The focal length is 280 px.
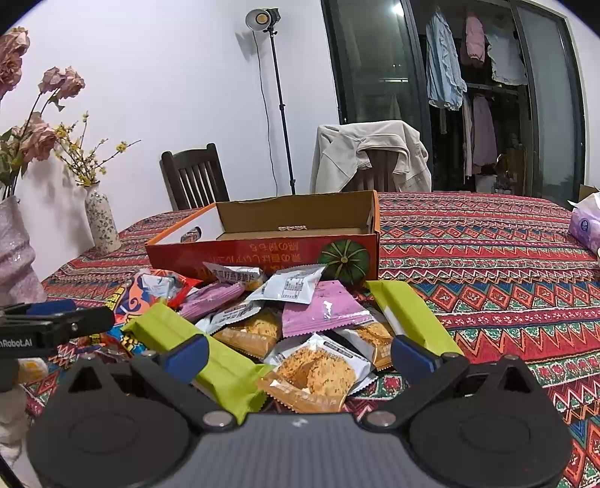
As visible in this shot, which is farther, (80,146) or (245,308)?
(80,146)

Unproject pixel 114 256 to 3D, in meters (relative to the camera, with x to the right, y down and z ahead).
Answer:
(-0.458, -0.038, 0.575)

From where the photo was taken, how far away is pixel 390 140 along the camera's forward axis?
3.661 ft

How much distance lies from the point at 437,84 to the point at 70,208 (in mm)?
2790

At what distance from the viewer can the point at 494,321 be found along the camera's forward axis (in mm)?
229

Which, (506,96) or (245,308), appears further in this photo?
(506,96)

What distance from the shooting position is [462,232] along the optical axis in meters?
0.435

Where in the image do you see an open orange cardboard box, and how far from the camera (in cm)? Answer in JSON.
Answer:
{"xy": [263, 252], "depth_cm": 32.0}

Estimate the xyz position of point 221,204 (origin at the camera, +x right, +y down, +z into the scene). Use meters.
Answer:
(-0.165, -0.139, 0.550)

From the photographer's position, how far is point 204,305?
26.6 centimetres

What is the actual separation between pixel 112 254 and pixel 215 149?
0.871 metres

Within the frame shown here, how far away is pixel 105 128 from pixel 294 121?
138.8 centimetres

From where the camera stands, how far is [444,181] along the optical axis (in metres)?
2.929

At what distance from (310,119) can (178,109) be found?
3.441 feet

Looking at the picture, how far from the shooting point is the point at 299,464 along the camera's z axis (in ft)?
0.140

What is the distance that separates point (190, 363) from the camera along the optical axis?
0.107 metres

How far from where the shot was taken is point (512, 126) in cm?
252.3

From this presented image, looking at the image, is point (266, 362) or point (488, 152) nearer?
point (266, 362)
